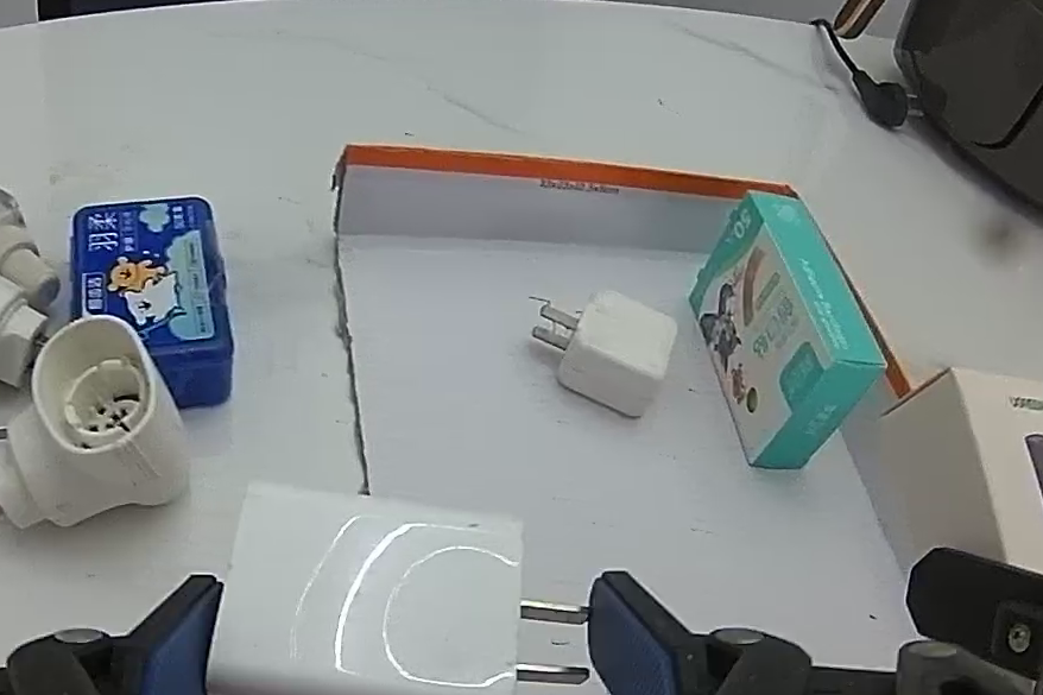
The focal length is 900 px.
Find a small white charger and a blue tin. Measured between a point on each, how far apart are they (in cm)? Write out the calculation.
Small white charger: at (612, 353), depth: about 33.6 cm
Blue tin: at (151, 294), depth: about 31.3 cm
Gap across the image: about 17.2 cm
Depth gap = 33.6 - 31.3 = 2.3 cm
Straight-line distance = sqrt(gap across the image^2 + depth gap^2) = sqrt(17.2^2 + 2.3^2) = 17.4 cm
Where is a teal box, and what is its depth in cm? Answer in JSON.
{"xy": [784, 335], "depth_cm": 32.5}
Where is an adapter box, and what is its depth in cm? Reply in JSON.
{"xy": [1010, 472], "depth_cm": 15.0}
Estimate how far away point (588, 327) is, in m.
0.34
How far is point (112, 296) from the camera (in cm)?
30.8
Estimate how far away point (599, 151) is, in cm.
47.9
